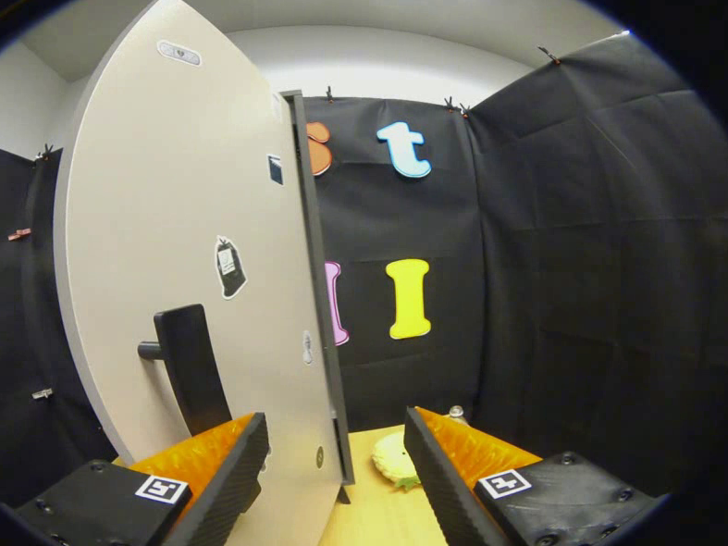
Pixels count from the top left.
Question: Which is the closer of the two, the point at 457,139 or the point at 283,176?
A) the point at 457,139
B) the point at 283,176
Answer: B) the point at 283,176

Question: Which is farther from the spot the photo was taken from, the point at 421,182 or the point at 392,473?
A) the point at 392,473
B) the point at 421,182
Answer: B) the point at 421,182

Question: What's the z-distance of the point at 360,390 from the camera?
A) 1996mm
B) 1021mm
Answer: B) 1021mm

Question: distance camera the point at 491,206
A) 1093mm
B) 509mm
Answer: A) 1093mm

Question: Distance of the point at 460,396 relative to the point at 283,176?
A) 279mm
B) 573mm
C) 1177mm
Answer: C) 1177mm

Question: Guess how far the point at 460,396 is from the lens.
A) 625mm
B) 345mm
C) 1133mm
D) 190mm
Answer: C) 1133mm

